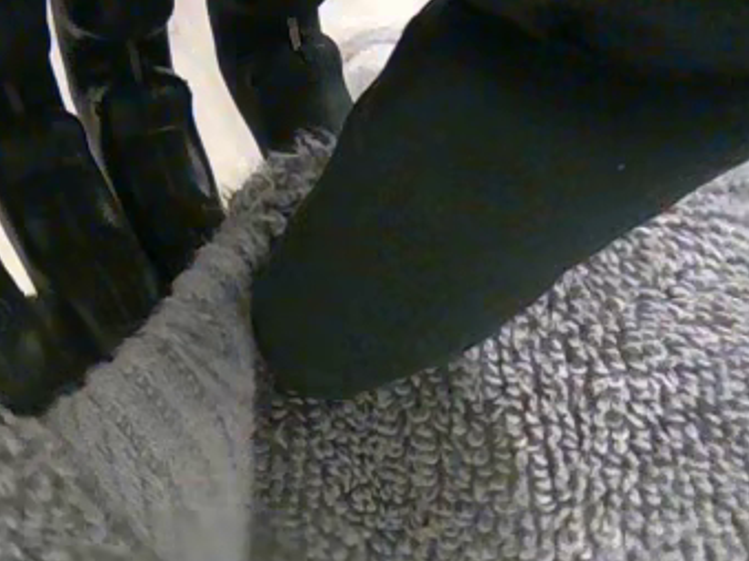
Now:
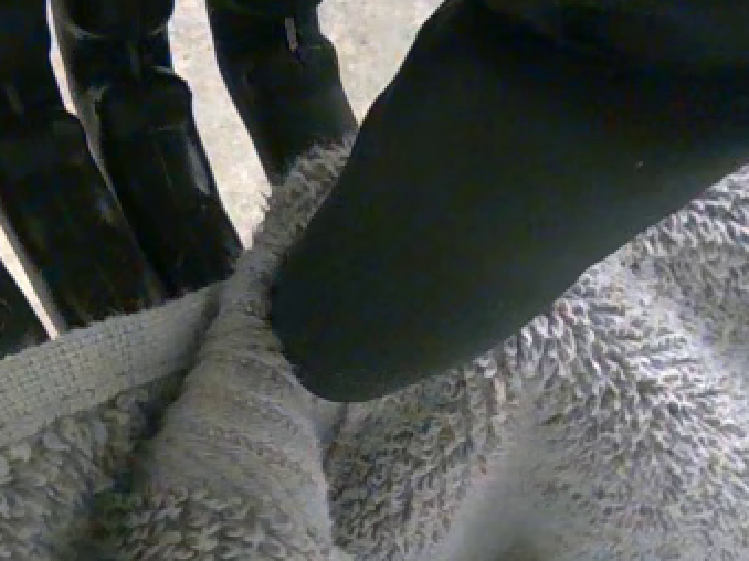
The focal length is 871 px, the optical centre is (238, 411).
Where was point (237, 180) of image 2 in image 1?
hidden
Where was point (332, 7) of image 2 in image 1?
out of view
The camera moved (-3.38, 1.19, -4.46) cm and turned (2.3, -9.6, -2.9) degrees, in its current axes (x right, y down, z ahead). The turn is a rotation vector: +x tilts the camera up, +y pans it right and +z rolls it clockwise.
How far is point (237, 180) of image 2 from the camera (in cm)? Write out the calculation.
Match in image 1: hidden, so can't triangulate
Depth ≈ 62.5 cm
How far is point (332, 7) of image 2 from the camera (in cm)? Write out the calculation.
Match in image 1: out of view, so can't triangulate
Depth ≈ 61.2 cm
